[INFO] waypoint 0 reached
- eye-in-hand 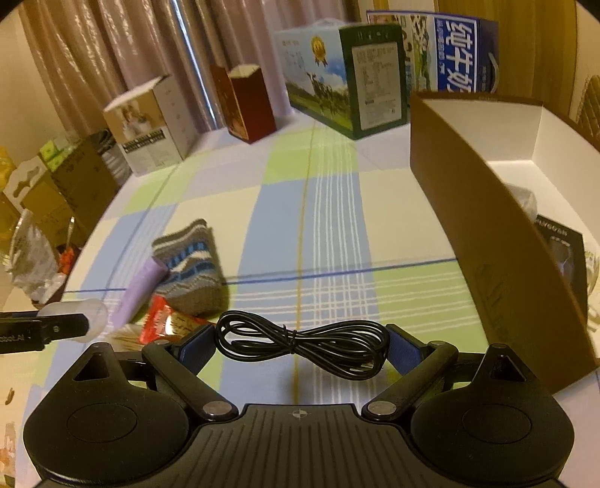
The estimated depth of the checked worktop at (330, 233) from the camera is 320 mm.
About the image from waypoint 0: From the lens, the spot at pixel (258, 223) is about 356 mm away.
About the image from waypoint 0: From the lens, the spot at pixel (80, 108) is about 1137 mm away.
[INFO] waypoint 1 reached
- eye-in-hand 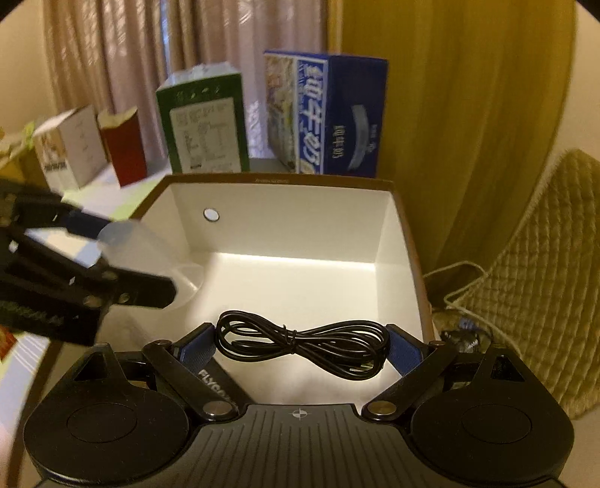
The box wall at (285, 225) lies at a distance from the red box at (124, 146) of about 407 mm.
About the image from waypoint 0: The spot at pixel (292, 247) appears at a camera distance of 318 mm.
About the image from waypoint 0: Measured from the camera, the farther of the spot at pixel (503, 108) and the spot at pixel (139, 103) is the spot at pixel (139, 103).
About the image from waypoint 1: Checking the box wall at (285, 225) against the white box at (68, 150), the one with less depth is the box wall.
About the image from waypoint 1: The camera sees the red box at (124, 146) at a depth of 449 mm.
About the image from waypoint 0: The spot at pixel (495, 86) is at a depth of 340 mm.
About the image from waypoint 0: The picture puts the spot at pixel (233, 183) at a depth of 431 mm.
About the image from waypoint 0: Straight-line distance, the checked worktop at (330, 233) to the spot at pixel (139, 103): 449 mm.
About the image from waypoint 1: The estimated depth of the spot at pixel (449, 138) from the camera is 462 mm.
